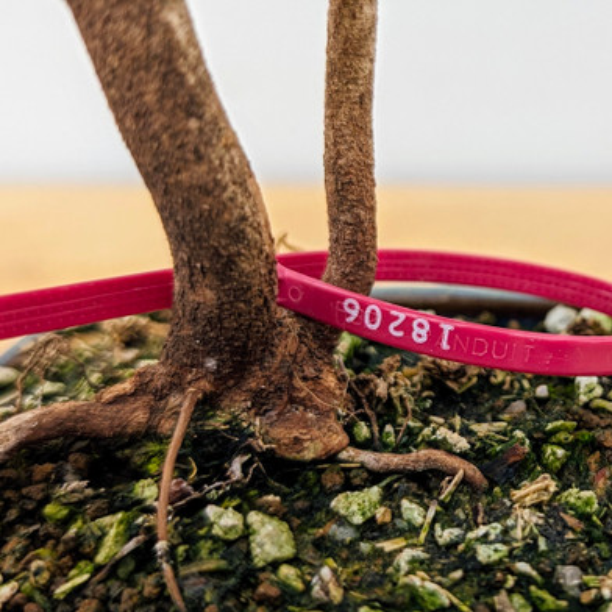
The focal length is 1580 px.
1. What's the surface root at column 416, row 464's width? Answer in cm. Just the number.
0.4
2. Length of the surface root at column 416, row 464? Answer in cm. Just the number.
2.5
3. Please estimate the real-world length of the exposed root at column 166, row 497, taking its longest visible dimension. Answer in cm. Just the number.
3.6
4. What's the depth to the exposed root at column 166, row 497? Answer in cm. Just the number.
25.0
